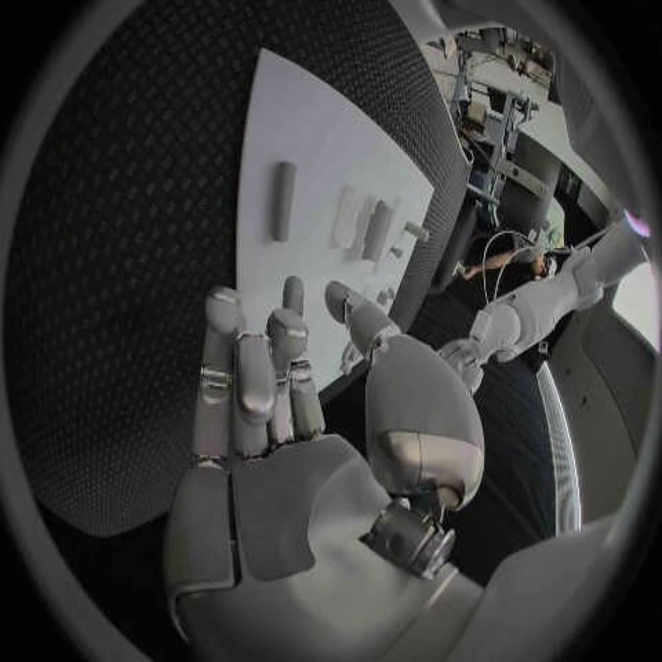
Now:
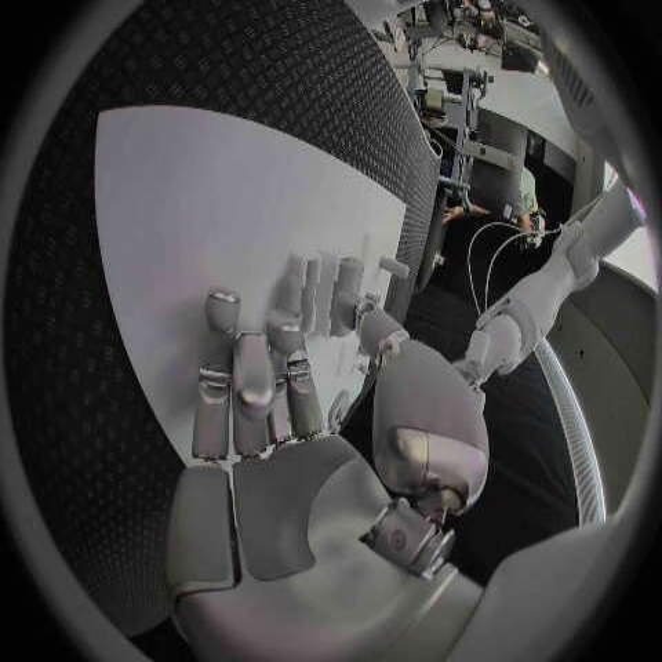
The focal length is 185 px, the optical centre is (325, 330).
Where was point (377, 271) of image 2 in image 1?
[402, 231]
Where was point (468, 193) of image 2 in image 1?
[496, 209]
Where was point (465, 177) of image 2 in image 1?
[496, 193]
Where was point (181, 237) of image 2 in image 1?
[293, 132]
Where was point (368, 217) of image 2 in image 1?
[401, 182]
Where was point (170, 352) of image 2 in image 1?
[263, 197]
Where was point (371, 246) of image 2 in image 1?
[400, 208]
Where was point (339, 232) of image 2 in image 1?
[379, 181]
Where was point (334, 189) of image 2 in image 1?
[380, 149]
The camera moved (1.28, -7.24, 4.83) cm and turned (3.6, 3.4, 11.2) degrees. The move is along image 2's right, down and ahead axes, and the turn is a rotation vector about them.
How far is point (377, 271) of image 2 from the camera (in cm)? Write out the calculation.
Match in image 1: (402, 231)
Lens distortion: too large to triangulate
Depth by eye ≈ 26.8 cm
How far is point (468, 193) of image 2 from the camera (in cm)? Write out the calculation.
Match in image 1: (496, 209)
Lens distortion: too large to triangulate
Depth by eye ≈ 80.0 cm
